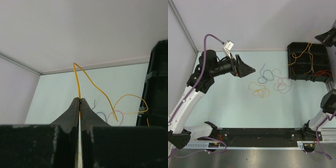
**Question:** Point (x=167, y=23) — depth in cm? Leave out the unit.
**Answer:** 39.5

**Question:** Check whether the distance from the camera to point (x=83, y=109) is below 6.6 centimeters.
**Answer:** No

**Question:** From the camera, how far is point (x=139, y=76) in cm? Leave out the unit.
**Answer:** 55.5

